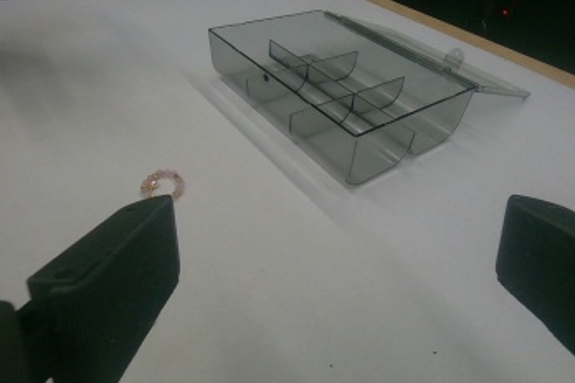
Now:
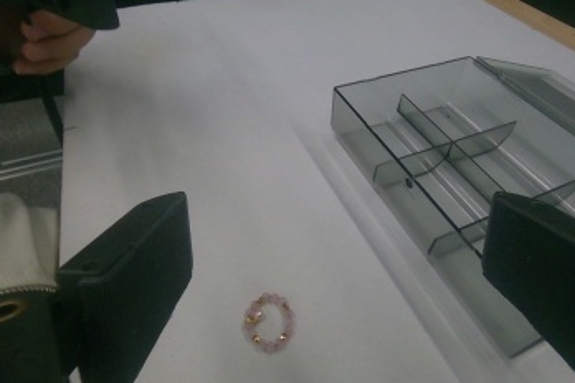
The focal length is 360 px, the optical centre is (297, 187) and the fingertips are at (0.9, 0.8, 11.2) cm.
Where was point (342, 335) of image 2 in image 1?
[225, 189]
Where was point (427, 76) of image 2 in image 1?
[288, 26]
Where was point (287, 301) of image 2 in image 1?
[178, 174]
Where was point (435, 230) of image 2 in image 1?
[290, 108]
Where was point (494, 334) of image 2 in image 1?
[342, 175]
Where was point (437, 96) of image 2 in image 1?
[301, 45]
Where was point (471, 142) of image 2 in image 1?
[327, 70]
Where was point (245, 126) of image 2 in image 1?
[138, 75]
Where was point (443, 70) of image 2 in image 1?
[300, 21]
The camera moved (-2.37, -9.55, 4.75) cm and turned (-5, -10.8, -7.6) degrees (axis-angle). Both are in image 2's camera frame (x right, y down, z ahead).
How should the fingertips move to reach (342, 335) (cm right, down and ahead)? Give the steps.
Match in image 1: (225, 189)
Lens distortion: small
Without the rotation = (225, 189) rotated by (5, 10.8, 7.6) degrees = (296, 153)
Shift in y = 153 - 335 = -182 px
Pixels from centre = 153 - 187 = -34 px
Depth = (focal length · move down - pixels from centre · move ahead) / shift = (360 · (-9.55) - (-34) · 4.75) / (-182) = (-3438 - (-161.5)) / (-182) = -3276.5 / (-182) = 18.0 cm
Right of the camera = (x - centre x) · depth / focal length = (342 - 297) · 18.0 / 360 = 2.2 cm
Down from the camera = (y - centre y) · depth / focal length = (335 - 187) · 18.0 / 360 = 7.4 cm
From the fingertips = (right, down, depth) - fingertips = (2.2, 7.4, 18.0) - (0.9, 0.8, 11.2) = (1.3, 6.6, 6.8) cm
Would the fingertips close on that exact spot? no
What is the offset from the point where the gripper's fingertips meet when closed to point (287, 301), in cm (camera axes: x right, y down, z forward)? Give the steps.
Match in image 1: (178, 174)
Lens distortion: small
Without the rotation = (178, 174) rotated by (5, 10.8, 7.6) degrees = (254, 133)
Shift in y = 133 - 301 = -168 px
Pixels from centre = 133 - 187 = -54 px
Depth = (focal length · move down - pixels from centre · move ahead) / shift = (360 · (-9.55) - (-54) · 4.75) / (-168) = (-3438 - (-256.5)) / (-168) = -3181.5 / (-168) = 18.9 cm
Right of the camera = (x - centre x) · depth / focal length = (287 - 297) · 18.9 / 360 = -0.5 cm
Down from the camera = (y - centre y) · depth / focal length = (301 - 187) · 18.9 / 360 = 6.0 cm
From the fingertips = (right, down, depth) - fingertips = (-0.5, 6.0, 18.9) - (0.9, 0.8, 11.2) = (-1.4, 5.2, 7.7) cm
Would the fingertips close on that exact spot? no
